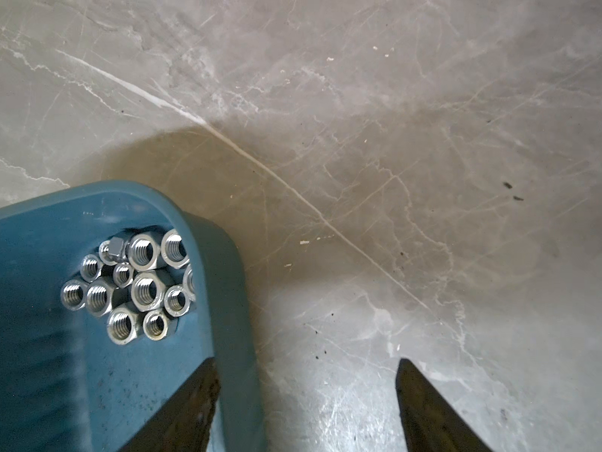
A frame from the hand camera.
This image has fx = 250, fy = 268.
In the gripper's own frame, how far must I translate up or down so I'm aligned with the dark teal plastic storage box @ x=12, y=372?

7 centimetres down

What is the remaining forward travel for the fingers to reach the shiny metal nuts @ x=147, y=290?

7 centimetres

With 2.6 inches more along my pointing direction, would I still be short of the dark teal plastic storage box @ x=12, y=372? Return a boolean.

false

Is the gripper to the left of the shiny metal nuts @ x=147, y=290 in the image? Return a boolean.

false

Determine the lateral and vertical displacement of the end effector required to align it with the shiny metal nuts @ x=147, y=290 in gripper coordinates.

11 centimetres left, 3 centimetres down

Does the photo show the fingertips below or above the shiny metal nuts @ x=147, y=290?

below

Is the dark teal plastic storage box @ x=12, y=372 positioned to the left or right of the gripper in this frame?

left

